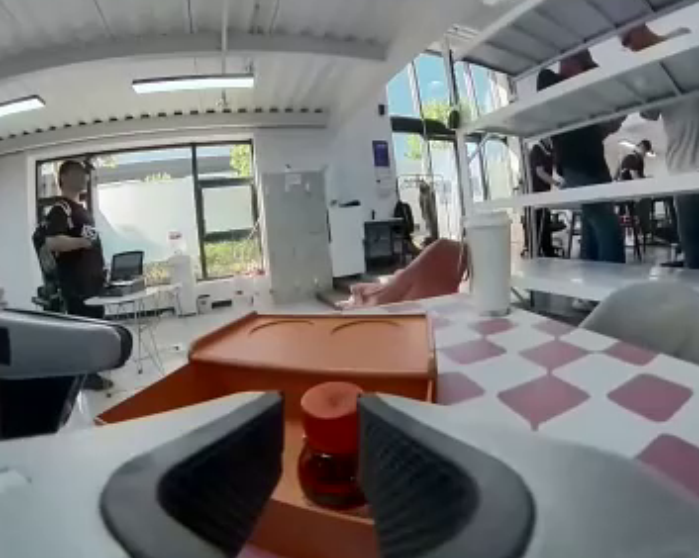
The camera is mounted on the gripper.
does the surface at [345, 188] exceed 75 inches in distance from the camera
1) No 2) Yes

2) Yes

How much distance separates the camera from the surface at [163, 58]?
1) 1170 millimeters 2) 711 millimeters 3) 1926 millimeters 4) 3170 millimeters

3) 1926 millimeters

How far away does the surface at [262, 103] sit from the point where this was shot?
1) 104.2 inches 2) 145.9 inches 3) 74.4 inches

2) 145.9 inches

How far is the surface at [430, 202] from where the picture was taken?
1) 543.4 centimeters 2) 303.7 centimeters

1) 543.4 centimeters

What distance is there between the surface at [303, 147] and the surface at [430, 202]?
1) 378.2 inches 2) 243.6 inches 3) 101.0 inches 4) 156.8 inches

3) 101.0 inches

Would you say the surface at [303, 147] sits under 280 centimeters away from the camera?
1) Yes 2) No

2) No

